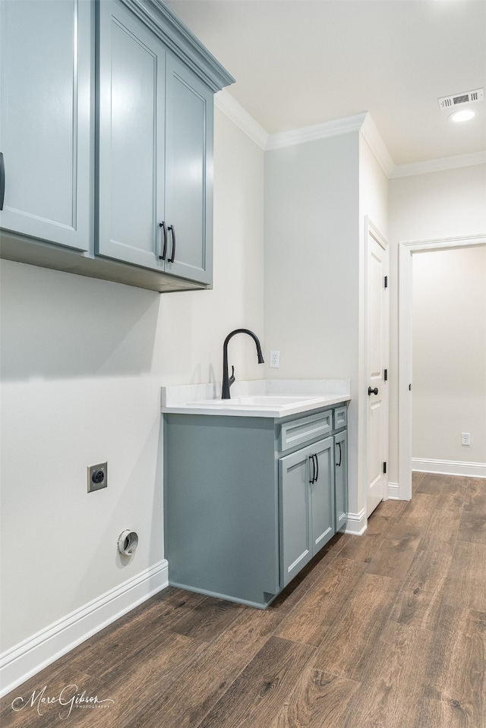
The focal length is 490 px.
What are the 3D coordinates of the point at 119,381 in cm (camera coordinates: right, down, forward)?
(-52, 7, 209)

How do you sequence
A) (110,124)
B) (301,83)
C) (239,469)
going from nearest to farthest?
(110,124)
(239,469)
(301,83)

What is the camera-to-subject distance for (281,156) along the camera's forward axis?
11.1 feet

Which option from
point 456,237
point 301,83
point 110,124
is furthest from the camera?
point 456,237

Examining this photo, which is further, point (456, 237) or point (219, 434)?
point (456, 237)

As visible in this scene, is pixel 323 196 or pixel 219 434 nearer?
pixel 219 434

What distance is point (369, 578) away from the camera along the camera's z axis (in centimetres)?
247

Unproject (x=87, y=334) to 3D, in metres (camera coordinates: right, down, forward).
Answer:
(-0.60, -0.12, 1.92)

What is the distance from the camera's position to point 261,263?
3432 mm

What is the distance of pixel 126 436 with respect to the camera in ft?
6.99

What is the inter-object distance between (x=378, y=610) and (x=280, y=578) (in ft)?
1.47

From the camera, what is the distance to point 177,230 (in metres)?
1.93

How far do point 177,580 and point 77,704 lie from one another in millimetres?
840

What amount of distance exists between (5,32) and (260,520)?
1885 millimetres

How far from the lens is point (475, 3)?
7.02 ft

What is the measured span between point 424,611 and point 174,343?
5.44 feet

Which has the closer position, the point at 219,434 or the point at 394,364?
the point at 219,434

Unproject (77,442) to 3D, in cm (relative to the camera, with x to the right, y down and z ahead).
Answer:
(-63, 30, 187)

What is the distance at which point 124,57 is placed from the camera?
5.41 ft

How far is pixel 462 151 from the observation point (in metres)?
3.68

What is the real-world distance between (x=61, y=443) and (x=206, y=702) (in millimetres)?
978

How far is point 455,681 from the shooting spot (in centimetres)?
165

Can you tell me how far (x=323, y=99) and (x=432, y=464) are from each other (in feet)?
11.4
